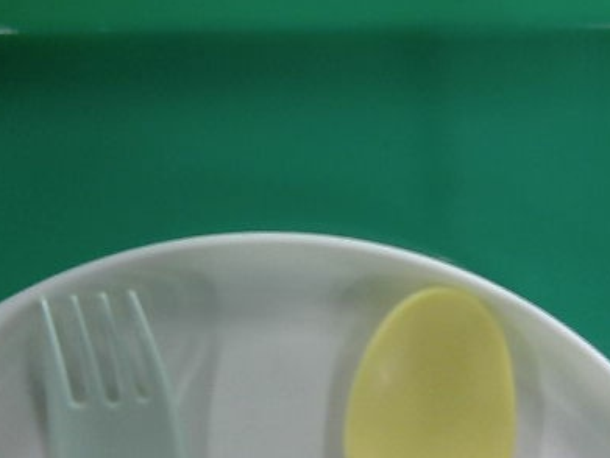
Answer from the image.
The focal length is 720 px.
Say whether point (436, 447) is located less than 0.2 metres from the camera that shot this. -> Yes.
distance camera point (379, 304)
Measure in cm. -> Approx. 14.4 centimetres.
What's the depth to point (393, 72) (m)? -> Approx. 0.150 metres.
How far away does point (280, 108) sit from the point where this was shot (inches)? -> Approx. 5.9 inches.
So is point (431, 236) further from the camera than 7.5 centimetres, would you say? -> Yes.
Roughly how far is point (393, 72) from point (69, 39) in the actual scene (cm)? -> Approx. 6.6 centimetres.
